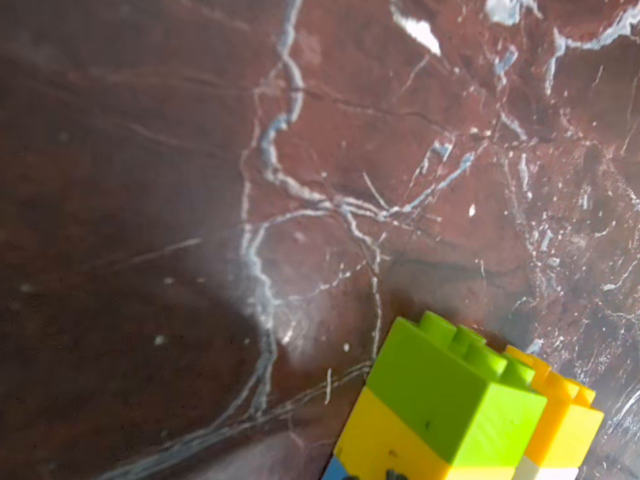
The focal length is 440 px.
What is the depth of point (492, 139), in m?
0.120
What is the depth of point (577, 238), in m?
0.166
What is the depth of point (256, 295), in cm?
8.9
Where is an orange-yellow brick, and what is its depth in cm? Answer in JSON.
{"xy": [569, 424], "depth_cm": 13.1}
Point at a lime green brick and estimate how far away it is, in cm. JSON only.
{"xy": [450, 386], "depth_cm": 10.1}
